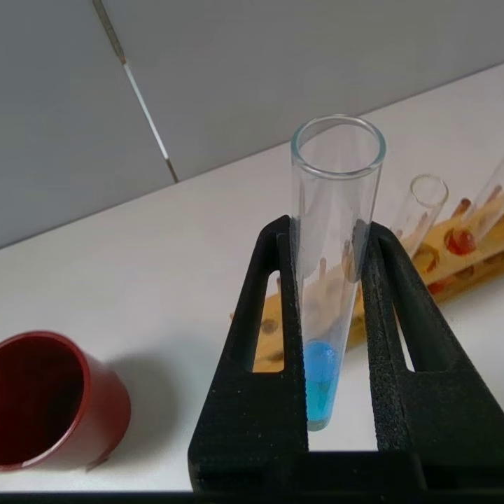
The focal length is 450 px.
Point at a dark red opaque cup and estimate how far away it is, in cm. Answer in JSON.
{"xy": [40, 414], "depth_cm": 33.6}
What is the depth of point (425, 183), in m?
0.214
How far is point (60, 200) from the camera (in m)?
0.411
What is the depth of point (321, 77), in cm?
41.4
